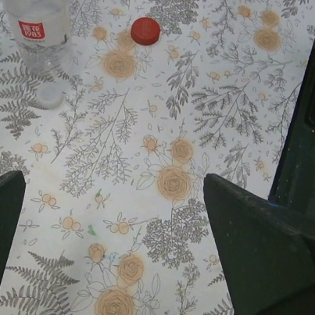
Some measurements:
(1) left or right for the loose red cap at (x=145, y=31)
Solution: Right
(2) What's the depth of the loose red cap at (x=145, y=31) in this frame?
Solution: 16.4in
